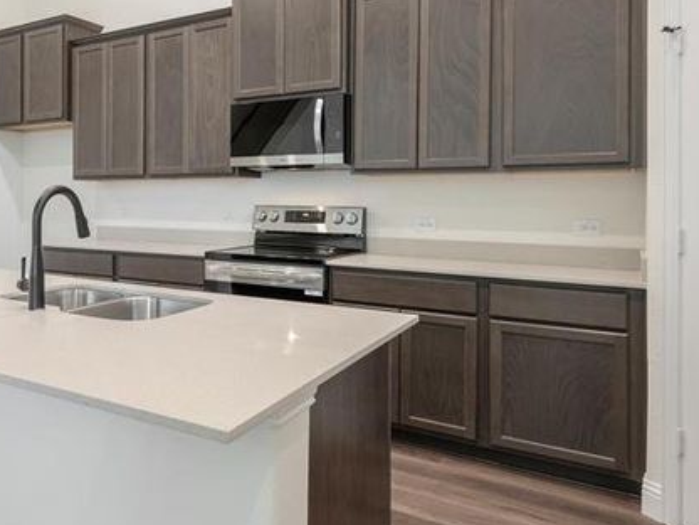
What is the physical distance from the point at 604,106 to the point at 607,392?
4.00 feet

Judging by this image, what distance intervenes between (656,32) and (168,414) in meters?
2.56

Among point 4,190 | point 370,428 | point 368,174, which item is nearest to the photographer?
point 370,428

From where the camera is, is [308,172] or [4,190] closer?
[308,172]

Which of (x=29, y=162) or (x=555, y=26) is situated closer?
(x=555, y=26)

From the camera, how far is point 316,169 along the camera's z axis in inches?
152

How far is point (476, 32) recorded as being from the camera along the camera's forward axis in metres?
3.25

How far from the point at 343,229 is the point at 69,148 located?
256 cm

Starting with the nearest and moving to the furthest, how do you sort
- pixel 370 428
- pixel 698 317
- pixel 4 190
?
pixel 370 428, pixel 698 317, pixel 4 190

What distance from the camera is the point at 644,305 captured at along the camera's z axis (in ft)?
9.51

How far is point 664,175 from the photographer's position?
277 cm

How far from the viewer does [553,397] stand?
3037mm

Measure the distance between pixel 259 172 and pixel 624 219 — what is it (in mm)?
1997

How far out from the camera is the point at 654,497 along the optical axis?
288 centimetres

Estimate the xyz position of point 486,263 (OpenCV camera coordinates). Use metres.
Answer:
(0.65, -0.02, 3.52)

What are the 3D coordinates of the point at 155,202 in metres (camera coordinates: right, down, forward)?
(-1.48, -0.45, 4.59)

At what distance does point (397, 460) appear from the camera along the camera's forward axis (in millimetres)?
3215

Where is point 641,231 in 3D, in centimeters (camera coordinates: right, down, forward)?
(131, -17, 342)

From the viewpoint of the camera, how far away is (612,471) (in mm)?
3008

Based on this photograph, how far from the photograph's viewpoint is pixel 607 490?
10.1ft

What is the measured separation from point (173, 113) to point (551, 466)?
289 centimetres

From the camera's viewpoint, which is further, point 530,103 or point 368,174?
point 368,174

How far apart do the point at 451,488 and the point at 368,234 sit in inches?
58.8
